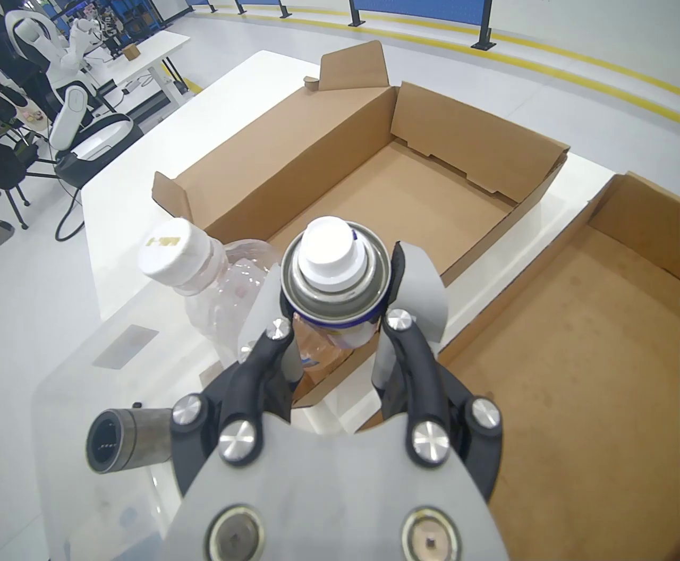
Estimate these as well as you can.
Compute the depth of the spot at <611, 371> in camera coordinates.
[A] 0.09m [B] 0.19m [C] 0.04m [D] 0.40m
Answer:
B
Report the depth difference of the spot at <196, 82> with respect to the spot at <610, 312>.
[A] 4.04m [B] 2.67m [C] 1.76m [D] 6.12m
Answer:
B
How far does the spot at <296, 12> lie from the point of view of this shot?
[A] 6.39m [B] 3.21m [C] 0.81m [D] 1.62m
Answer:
B
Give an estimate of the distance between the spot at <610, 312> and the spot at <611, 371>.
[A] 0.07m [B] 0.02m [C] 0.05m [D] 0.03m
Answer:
C
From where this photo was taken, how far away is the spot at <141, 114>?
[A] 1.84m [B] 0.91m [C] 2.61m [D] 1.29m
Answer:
C
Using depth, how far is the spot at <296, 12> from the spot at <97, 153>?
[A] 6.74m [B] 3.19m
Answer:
B
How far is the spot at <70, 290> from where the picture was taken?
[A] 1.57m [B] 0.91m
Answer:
A
